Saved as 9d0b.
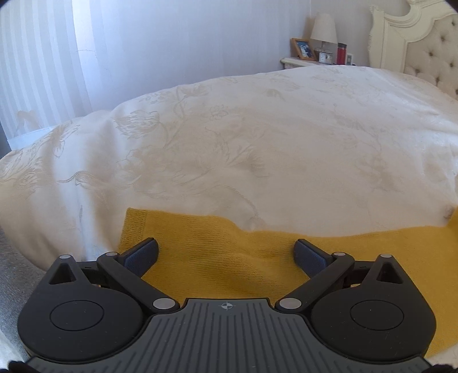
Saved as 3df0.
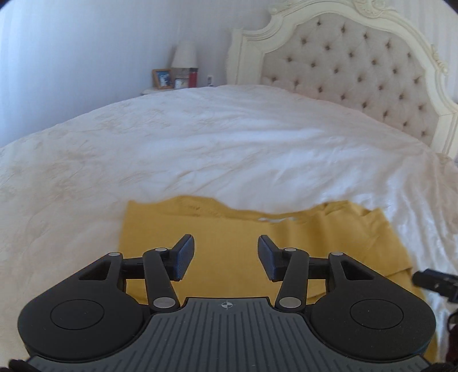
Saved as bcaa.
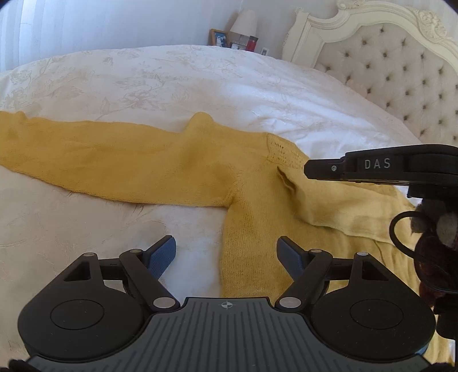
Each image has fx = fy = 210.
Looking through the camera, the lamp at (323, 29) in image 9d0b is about 113 cm away.
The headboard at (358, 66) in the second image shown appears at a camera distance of 98 cm.
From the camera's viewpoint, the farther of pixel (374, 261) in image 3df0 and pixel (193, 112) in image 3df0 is pixel (193, 112) in image 3df0.
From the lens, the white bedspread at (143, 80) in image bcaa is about 35 cm away.
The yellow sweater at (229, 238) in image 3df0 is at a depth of 26 cm.
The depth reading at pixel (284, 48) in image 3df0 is 116 cm.
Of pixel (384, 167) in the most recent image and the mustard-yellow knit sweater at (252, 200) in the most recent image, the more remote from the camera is the mustard-yellow knit sweater at (252, 200) in the most recent image.
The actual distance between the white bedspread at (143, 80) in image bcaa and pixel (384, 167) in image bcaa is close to 42 cm.
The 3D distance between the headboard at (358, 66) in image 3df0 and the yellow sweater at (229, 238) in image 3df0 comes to 139 cm.
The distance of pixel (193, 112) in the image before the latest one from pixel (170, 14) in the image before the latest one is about 144 cm.
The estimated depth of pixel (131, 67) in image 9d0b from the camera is 80 cm.
